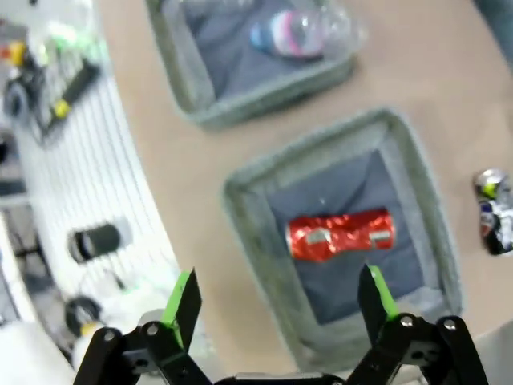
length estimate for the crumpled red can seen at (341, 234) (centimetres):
12.7
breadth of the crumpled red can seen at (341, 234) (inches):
1.8
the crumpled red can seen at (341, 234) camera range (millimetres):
325
